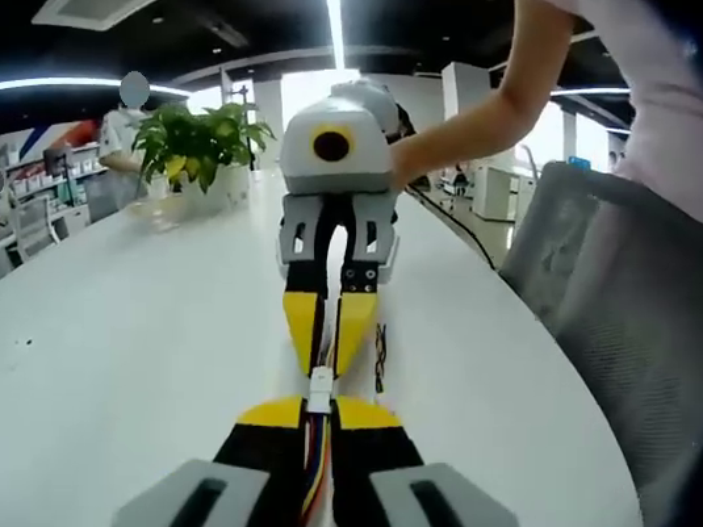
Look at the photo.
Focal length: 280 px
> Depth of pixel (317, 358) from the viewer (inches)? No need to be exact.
6 inches
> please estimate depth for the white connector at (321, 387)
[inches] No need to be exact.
5 inches
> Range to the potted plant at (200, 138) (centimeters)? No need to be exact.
54 centimeters
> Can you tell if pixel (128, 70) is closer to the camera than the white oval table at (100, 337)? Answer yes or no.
No
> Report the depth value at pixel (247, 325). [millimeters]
242 millimeters
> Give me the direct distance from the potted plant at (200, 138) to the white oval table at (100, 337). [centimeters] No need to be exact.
51 centimeters
